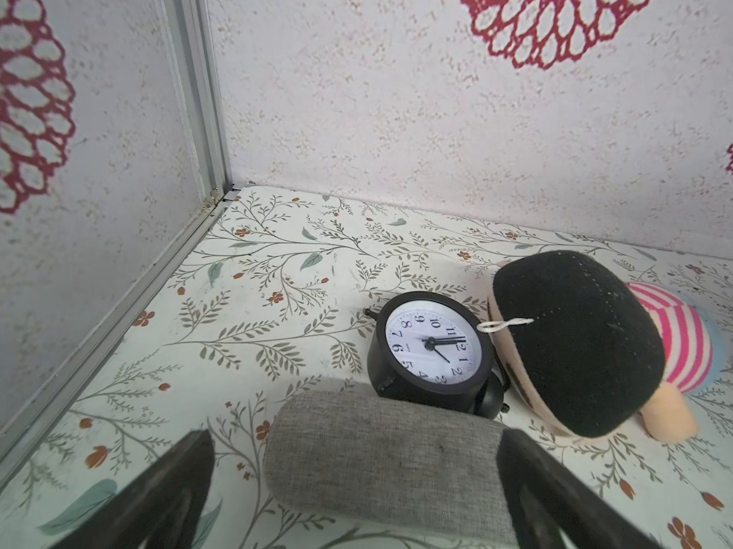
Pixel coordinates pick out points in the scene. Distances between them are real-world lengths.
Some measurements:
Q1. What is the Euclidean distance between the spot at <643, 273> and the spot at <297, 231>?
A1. Approx. 41.6 cm.

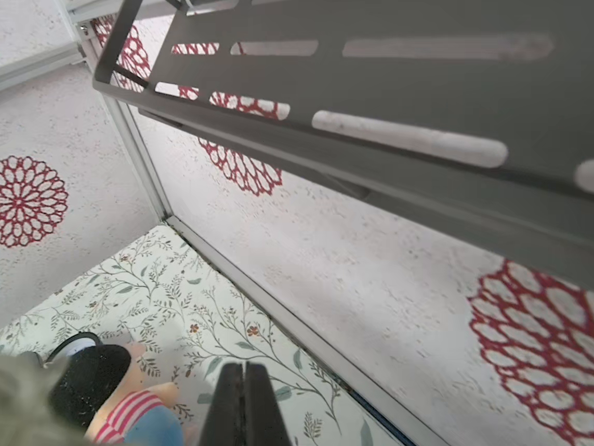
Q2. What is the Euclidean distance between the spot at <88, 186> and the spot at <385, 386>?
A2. Approx. 63.8 cm.

